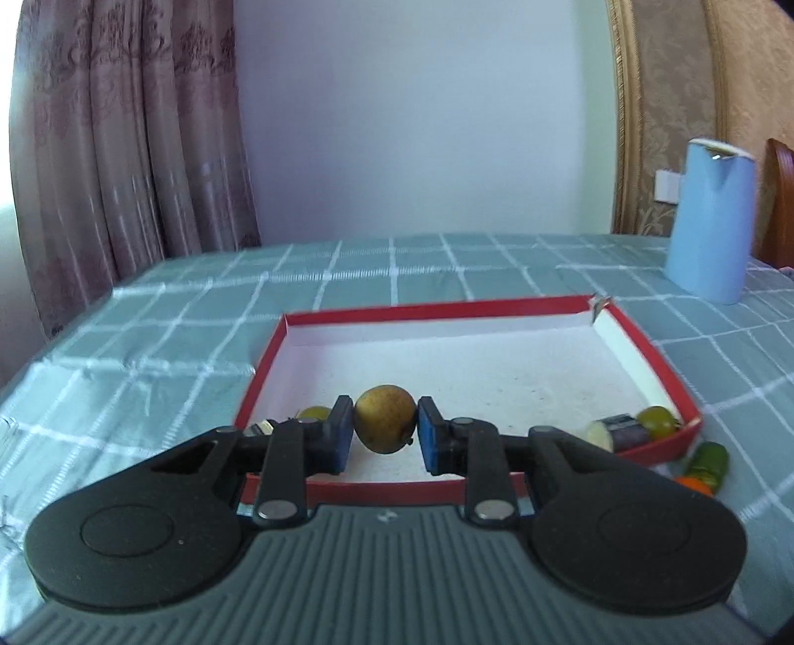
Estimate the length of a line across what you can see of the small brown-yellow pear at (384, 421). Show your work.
Actual size: about 2.6 cm
Edge pixels: (384, 385), (384, 454)
Apparent size = 454 - 385 = 69 px
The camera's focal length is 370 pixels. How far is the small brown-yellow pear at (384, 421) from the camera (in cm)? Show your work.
Depth = focal length * actual size / apparent size = 370 * 2.6 / 69 = 13.9 cm
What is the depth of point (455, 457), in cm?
9.6
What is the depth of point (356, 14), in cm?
87.4
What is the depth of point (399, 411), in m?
0.129
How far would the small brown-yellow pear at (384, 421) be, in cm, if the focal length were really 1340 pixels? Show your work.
Depth = focal length * actual size / apparent size = 1340 * 2.6 / 69 = 50.5 cm
